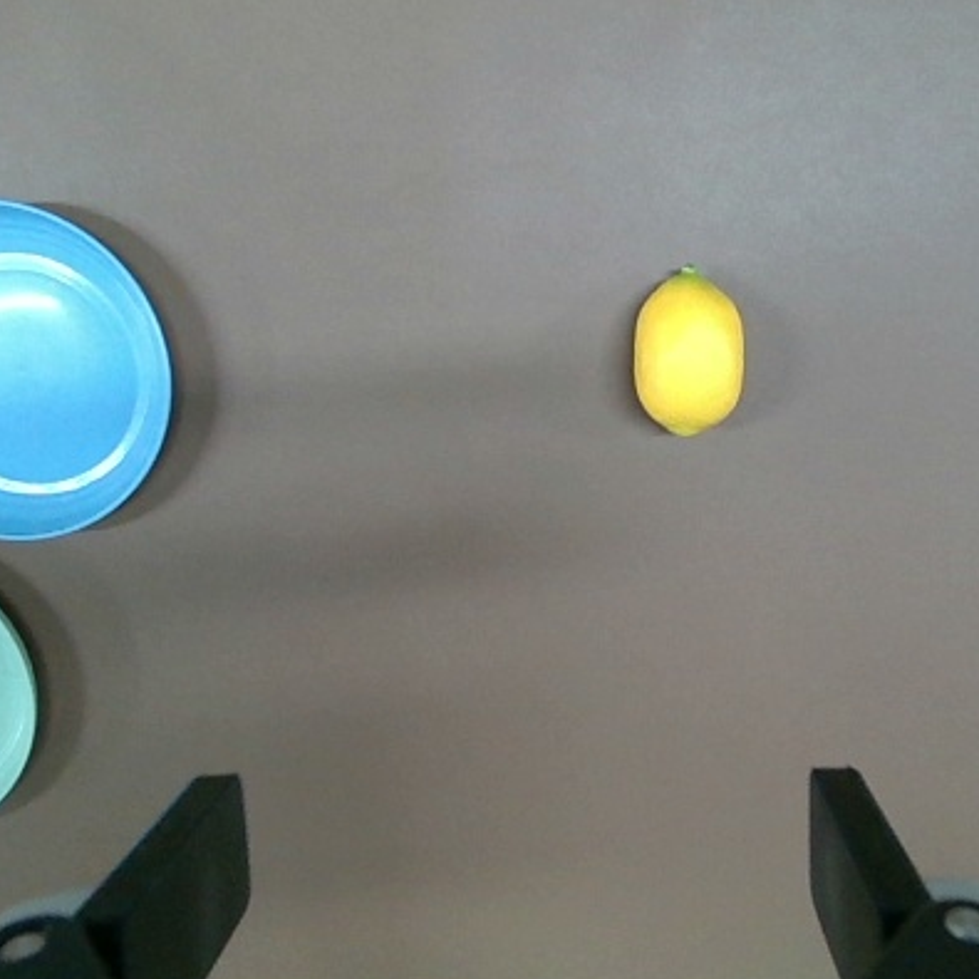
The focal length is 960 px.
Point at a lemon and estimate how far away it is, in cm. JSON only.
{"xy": [690, 320], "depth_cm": 49.6}
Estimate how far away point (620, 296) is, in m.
0.554
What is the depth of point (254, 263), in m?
0.555
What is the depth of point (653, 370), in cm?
50.4
